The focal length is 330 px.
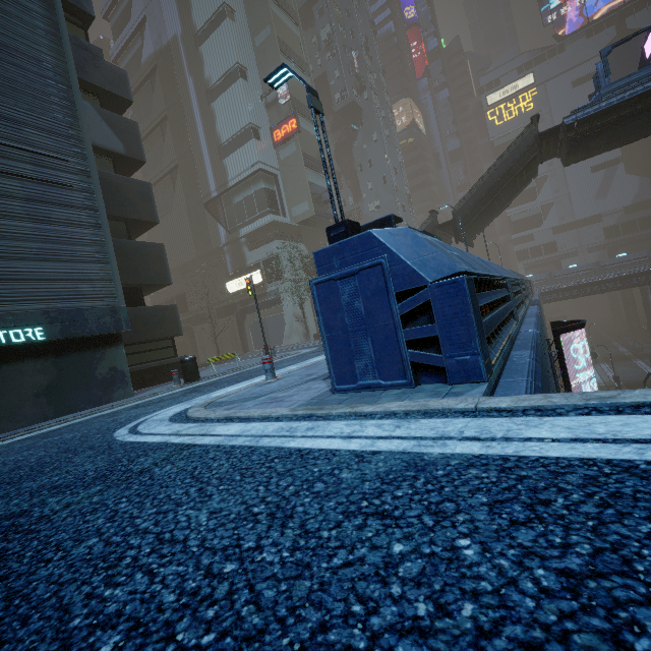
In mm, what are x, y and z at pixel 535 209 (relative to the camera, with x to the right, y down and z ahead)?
(47309, -26232, 73312)

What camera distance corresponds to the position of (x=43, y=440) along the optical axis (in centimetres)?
599

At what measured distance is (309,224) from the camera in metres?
34.7

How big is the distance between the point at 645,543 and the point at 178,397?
28.6 feet

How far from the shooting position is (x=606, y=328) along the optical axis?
70.9 m

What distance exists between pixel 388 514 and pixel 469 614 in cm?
60

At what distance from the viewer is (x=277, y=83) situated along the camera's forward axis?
25.2ft

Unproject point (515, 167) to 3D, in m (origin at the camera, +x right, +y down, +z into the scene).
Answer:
(11.55, -9.63, 19.81)

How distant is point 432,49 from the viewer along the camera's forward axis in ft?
250

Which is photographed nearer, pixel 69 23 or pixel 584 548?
pixel 584 548

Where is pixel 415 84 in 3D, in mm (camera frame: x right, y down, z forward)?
(20950, -55984, 75750)

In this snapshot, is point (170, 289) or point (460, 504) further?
point (170, 289)

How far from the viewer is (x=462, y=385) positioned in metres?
3.60

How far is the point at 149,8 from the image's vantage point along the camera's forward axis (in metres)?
37.7

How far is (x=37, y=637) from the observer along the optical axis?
127cm

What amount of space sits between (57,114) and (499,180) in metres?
21.9

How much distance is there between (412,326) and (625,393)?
6.63 feet

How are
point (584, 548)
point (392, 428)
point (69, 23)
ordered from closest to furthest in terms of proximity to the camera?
point (584, 548), point (392, 428), point (69, 23)

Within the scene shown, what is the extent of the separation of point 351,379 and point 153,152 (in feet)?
160

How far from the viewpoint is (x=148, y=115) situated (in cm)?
4109

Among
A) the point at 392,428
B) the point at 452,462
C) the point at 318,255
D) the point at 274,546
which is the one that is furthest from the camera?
the point at 318,255

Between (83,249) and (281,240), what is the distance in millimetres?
22707

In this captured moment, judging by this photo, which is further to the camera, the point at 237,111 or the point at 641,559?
the point at 237,111
